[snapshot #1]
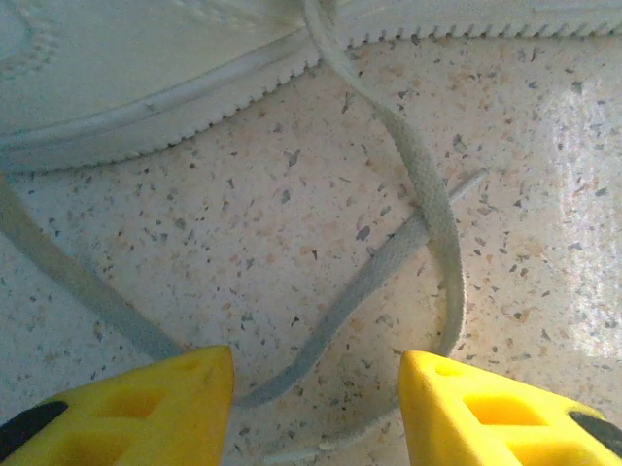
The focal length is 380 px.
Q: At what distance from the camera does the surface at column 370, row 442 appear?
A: 4.5 in
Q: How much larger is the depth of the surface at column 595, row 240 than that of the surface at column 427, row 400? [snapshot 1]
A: 1.4 in
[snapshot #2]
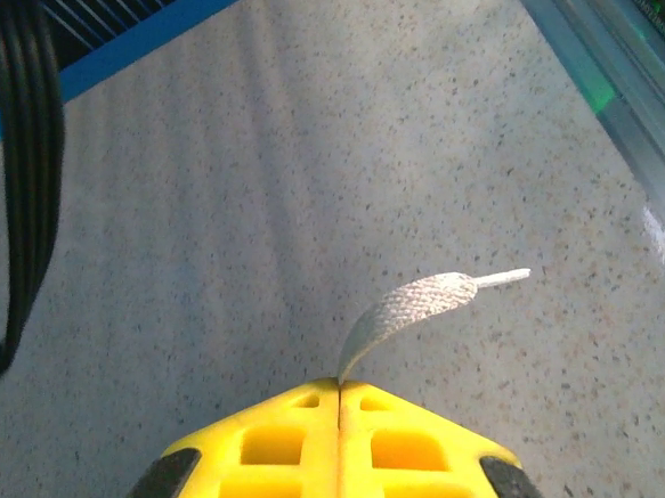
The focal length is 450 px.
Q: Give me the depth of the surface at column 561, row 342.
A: 9.2 in
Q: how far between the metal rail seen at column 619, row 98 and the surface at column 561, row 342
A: 6.2 in
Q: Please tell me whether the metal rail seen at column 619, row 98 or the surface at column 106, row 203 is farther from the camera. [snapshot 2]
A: the surface at column 106, row 203
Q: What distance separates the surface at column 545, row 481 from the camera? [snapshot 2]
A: 8.5 in
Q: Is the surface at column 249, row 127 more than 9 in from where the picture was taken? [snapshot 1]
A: no
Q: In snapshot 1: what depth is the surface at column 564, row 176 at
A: 4.3 in
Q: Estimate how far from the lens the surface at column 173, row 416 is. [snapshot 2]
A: 12.3 in
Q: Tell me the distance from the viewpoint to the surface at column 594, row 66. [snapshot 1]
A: 4.2 in
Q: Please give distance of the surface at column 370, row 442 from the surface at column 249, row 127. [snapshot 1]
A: 4.1 in
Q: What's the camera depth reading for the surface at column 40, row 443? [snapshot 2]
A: 13.8 in
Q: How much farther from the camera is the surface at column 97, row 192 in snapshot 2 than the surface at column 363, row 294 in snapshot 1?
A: 12.6 in
